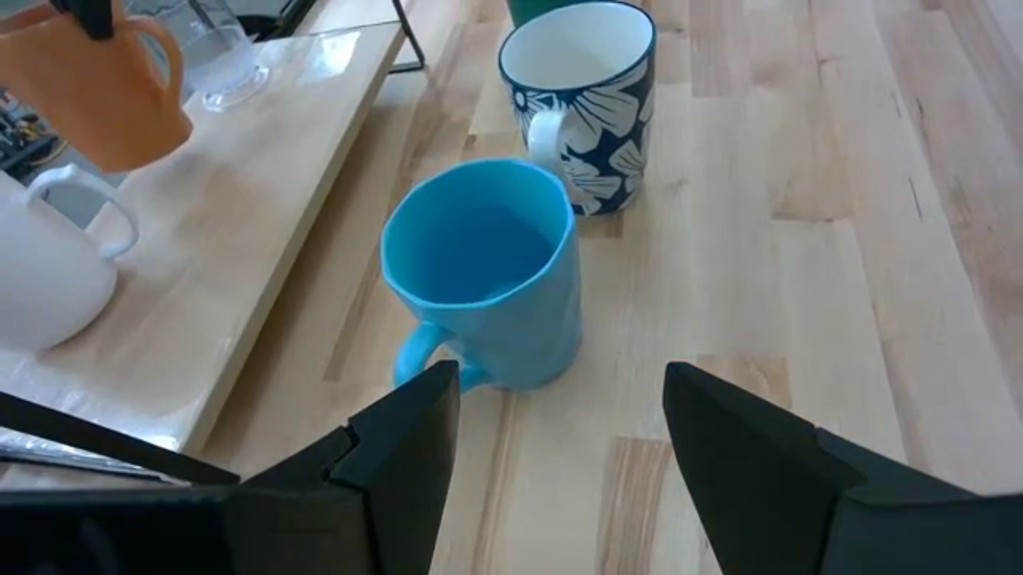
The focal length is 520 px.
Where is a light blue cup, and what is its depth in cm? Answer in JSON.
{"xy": [477, 241], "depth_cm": 28.5}
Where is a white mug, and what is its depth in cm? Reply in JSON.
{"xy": [58, 272], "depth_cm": 29.8}
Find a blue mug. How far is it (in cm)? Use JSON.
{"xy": [577, 55], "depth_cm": 30.8}
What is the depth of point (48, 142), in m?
2.39
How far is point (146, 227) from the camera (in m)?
0.38
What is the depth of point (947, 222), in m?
0.28
